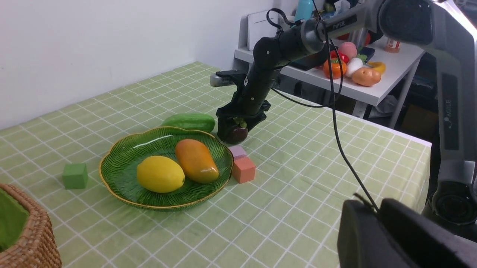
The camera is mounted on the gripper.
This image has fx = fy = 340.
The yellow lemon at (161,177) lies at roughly 56.9 centimetres from the camera.
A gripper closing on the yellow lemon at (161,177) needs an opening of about 7.9 centimetres.
